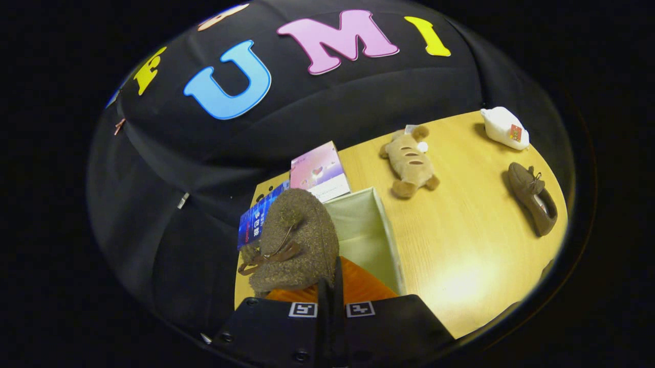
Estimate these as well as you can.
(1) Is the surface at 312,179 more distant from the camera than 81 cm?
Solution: no
